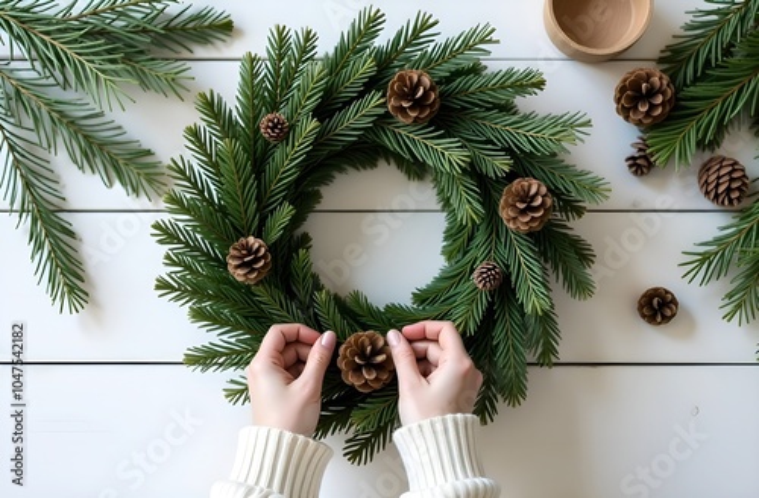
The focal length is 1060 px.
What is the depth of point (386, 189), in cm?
112.3
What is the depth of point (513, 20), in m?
1.12
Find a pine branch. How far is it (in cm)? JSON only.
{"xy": [521, 129], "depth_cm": 104.6}
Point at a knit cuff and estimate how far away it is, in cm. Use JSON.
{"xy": [439, 451], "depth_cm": 99.3}
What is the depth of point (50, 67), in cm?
110.1
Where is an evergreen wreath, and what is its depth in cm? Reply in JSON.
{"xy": [354, 132], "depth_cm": 106.0}
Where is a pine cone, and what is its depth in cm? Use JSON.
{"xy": [366, 362], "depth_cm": 101.3}
